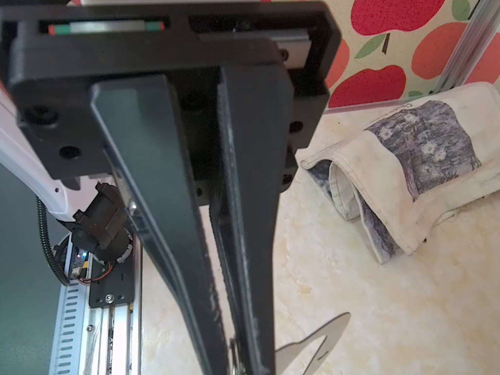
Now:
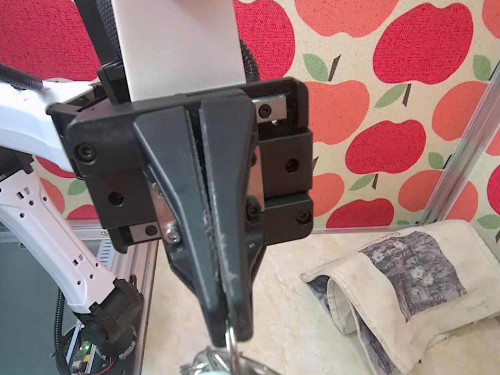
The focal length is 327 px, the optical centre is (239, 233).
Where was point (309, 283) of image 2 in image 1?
[310, 170]
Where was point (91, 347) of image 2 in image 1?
[88, 254]
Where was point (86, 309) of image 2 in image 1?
[70, 217]
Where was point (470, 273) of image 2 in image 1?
[487, 143]
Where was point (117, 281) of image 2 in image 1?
[99, 186]
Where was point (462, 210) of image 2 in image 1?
[486, 70]
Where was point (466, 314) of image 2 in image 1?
[478, 188]
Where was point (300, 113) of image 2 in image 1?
moved
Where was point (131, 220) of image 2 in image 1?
moved
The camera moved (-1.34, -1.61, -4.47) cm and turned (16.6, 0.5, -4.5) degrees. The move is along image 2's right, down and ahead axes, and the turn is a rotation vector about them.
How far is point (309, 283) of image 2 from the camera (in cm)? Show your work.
Match in image 1: (310, 170)
Lens distortion: small, but non-square pixels can throw off triangulation
Depth by eye ≈ 70.5 cm
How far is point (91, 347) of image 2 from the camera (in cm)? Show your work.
Match in image 1: (88, 254)
Lens distortion: small, but non-square pixels can throw off triangulation
Depth by eye ≈ 55.3 cm
